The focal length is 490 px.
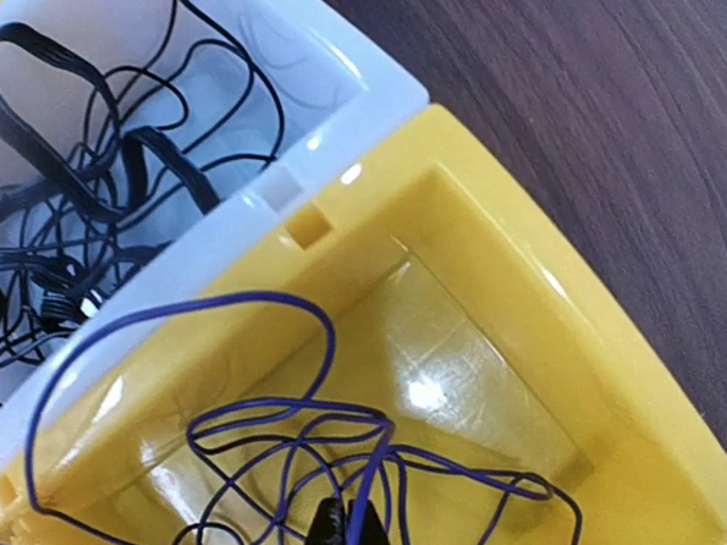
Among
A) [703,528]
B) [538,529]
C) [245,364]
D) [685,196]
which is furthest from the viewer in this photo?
[685,196]

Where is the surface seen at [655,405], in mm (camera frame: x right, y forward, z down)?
(55, 78, 25)

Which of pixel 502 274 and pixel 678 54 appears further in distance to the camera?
pixel 678 54

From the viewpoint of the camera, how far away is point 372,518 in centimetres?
8.3

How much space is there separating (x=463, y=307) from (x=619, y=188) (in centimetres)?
7.9

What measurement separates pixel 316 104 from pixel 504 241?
63mm

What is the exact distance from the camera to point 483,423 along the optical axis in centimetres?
15.2

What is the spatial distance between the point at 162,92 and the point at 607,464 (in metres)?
0.21

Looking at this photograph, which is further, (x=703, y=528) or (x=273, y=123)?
(x=273, y=123)

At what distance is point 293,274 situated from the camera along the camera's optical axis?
0.09 m

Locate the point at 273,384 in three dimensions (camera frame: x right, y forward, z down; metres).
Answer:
(-0.030, 0.158, 0.037)

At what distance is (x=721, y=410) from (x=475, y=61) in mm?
168

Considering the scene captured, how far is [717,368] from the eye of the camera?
15.3cm

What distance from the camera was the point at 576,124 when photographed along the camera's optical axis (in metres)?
0.17

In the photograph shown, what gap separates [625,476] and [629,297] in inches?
2.79

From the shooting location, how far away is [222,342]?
0.09m

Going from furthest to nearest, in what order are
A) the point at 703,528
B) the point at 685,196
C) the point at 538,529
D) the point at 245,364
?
1. the point at 685,196
2. the point at 538,529
3. the point at 245,364
4. the point at 703,528

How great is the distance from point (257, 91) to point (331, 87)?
80mm

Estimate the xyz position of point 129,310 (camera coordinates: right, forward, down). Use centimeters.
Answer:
(-4.5, 8.7, 0.8)

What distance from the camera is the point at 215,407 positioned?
5.50 inches

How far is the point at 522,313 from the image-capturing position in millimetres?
102

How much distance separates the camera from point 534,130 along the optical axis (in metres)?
0.17

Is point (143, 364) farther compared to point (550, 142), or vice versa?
point (550, 142)
